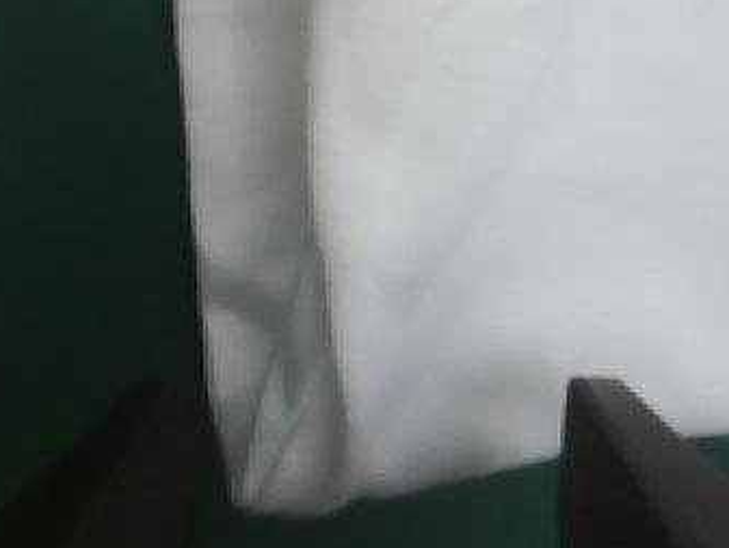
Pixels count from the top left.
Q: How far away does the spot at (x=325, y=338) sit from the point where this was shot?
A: About 5.7 inches.
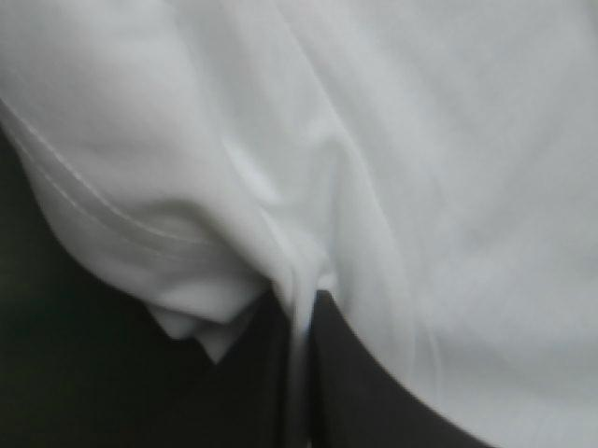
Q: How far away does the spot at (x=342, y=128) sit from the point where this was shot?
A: About 4.9 inches.
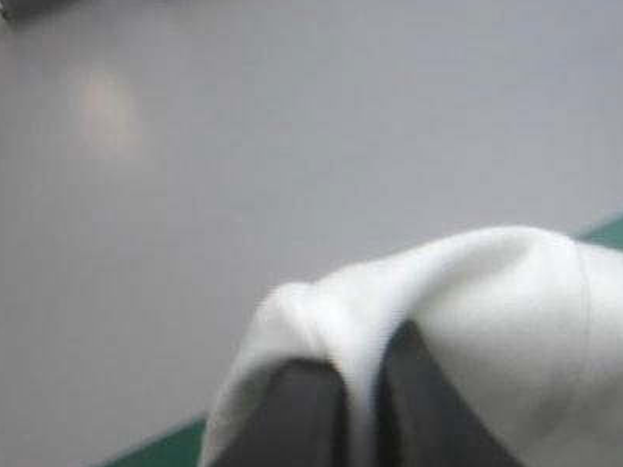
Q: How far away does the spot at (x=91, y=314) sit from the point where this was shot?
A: About 95.0 inches.
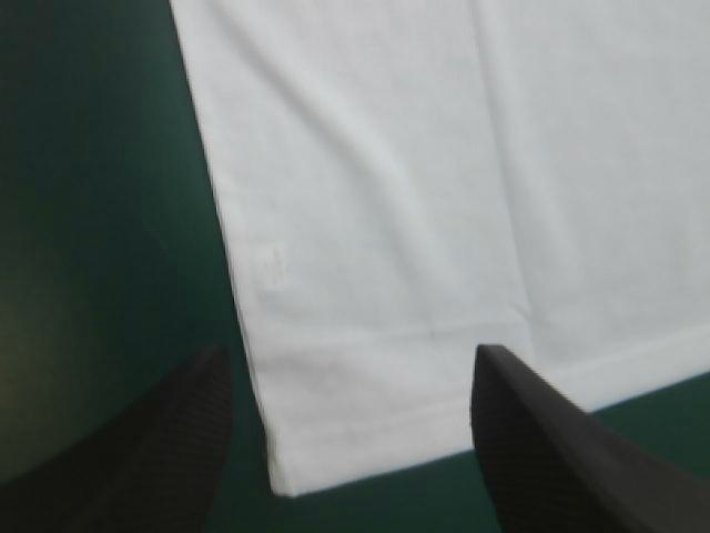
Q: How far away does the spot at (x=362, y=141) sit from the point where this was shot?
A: About 8.9 inches.
